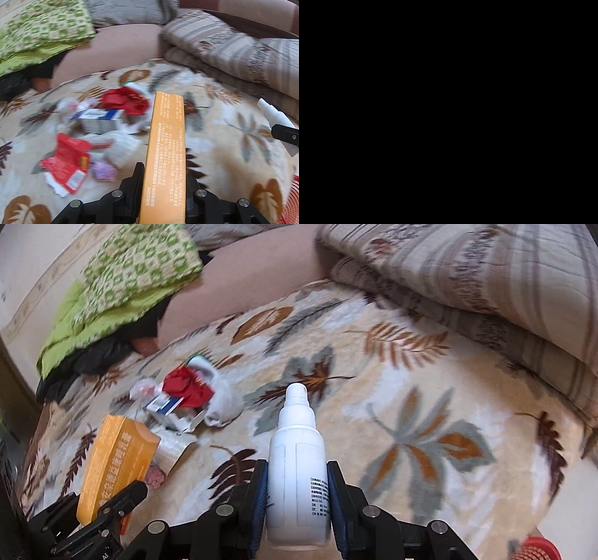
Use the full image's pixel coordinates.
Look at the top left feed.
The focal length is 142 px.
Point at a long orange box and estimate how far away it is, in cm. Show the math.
Pixel: (166, 151)
Edge pixels: (145, 162), (185, 166)
Span in pixels = sqrt((185 - 145)^2 + (166 - 162)^2) = 40 px
True span ≈ 2.3 cm
Depth = focal length * true span / span in pixels = 142 * 2.3 / 40 = 8.2 cm
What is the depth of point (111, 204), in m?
0.064
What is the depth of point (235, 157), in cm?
22.3
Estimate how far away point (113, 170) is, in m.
0.186
